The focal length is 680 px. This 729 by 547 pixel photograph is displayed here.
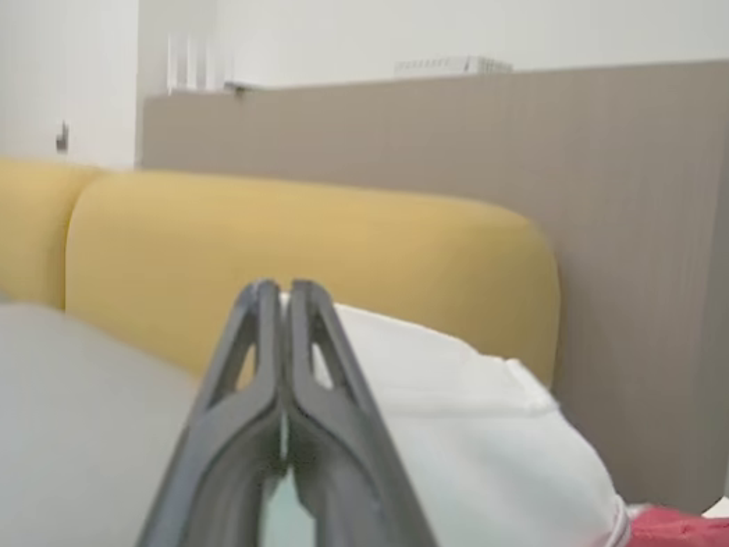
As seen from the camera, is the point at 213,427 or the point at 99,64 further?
the point at 99,64

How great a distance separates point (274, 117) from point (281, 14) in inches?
19.32

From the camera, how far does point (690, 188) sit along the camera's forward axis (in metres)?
0.97

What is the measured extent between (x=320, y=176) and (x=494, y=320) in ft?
2.04

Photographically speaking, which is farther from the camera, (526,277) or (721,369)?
(721,369)

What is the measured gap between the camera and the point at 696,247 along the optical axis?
972 mm

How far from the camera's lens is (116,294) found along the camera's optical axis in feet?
4.59

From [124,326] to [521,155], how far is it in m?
0.84

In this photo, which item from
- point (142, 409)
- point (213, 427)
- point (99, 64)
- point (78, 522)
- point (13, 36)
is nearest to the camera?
point (213, 427)

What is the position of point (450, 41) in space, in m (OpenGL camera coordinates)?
(0.183, 0.509, -1.500)

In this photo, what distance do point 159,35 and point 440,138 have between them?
1.07m

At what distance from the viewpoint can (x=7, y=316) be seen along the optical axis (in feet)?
4.35

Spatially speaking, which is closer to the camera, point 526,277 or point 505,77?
point 526,277

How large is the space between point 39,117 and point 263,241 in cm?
166.6

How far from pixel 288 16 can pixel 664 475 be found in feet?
4.63

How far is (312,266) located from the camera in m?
1.00

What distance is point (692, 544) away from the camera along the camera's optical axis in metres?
0.35

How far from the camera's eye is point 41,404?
2.841 ft

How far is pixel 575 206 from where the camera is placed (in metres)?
1.07

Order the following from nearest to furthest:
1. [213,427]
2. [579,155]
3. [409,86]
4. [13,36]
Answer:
[213,427], [579,155], [409,86], [13,36]

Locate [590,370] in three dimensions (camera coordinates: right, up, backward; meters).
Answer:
(0.334, -0.145, -1.073)

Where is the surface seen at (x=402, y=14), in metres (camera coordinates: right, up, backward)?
(0.086, 0.599, -1.572)

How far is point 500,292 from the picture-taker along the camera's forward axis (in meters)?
0.92
